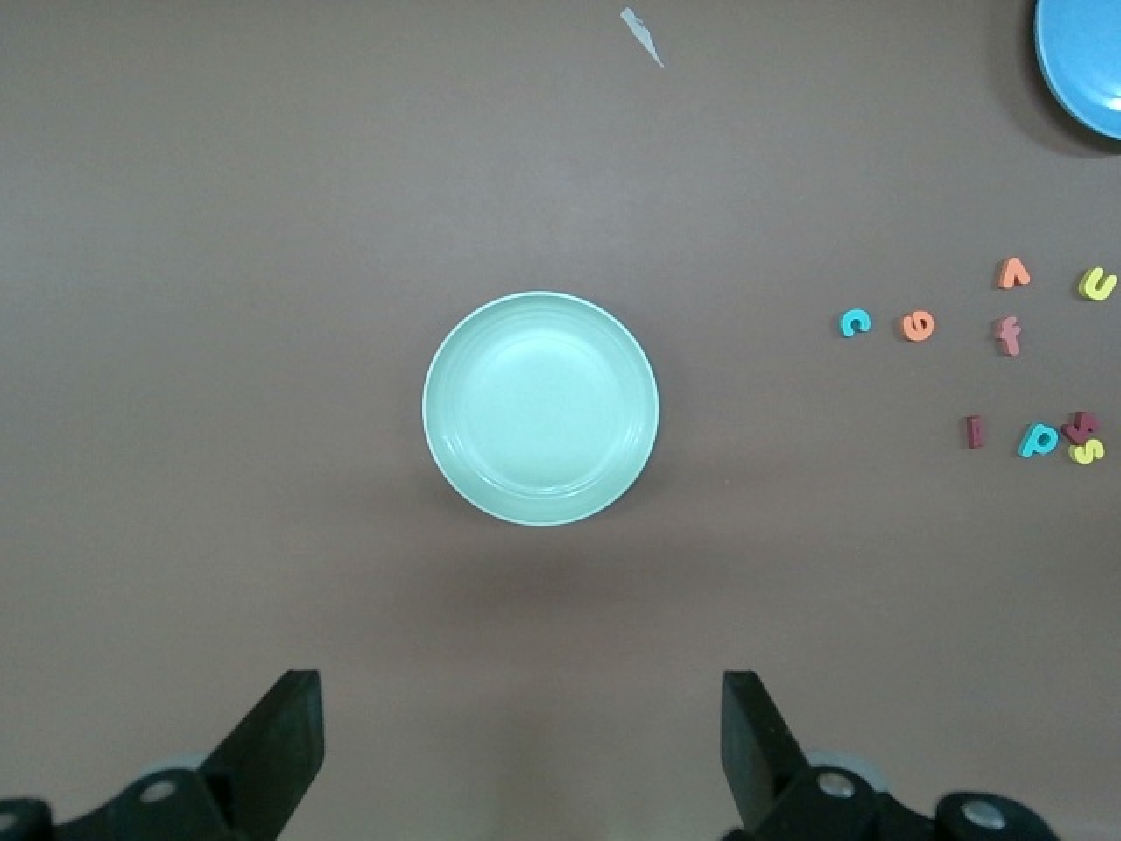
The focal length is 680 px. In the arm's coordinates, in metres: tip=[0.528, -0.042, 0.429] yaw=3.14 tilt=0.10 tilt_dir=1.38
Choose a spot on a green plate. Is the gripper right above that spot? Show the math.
Green plate: at (538, 407)
Where the gripper would land: (563, 406)
Offset right in the image ≈ -0.022 m
Offset up in the image ≈ -0.001 m
Image right, in the arm's axes = (cos(yaw), sin(yaw)) = (cos(3.14), sin(3.14)) = (-1.000, 0.002)
Image up, in the arm's axes = (-sin(yaw), cos(yaw)) = (-0.002, -1.000)
Move = offset right × image right + offset up × image up = -0.022 × (-1.000, 0.002) + (-0.001) × (-0.002, -1.000) = (0.022, 0.001) m
Goal = tip + move = (0.528, -0.042) + (0.022, 0.001) = (0.550, -0.041) m
Distance to move = √(0.022² + 0.001²) = 0.022 m
Lined up (within 0.02 m)? 0.022 ≥ 0.02, so no
